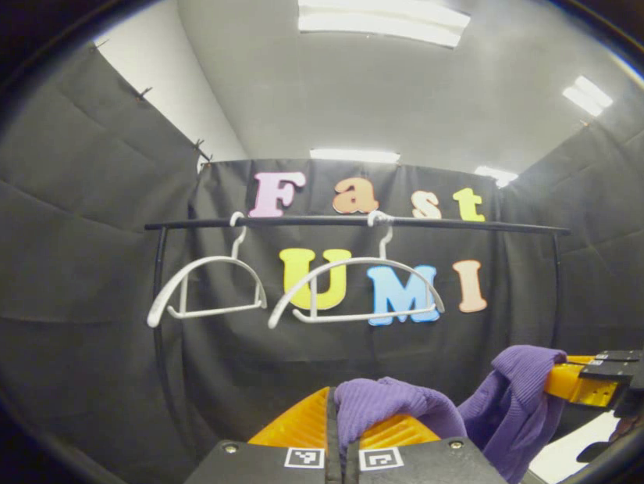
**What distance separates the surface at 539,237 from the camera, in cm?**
It's 93.6 cm away.

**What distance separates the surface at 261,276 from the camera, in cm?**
It's 111.8 cm away.

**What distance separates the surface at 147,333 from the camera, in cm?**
It's 81.5 cm away.

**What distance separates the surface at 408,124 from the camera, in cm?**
It's 212.9 cm away.

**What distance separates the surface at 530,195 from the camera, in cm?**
It's 103.7 cm away.

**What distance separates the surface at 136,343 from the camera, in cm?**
It's 73.0 cm away.

